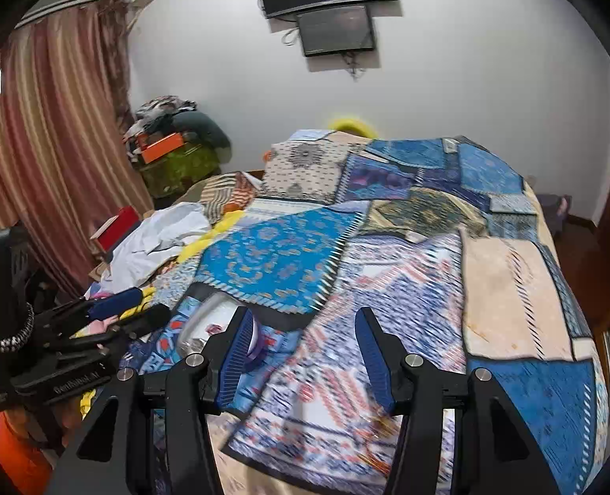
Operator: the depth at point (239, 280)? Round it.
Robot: Around 34 centimeters.
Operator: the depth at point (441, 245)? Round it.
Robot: Around 26 centimeters.
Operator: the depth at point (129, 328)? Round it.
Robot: Around 12 centimeters.
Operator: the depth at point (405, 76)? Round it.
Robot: Around 101 centimeters.
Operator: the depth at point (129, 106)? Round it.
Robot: Around 142 centimeters.
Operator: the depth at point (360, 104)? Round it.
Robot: Around 122 centimeters.
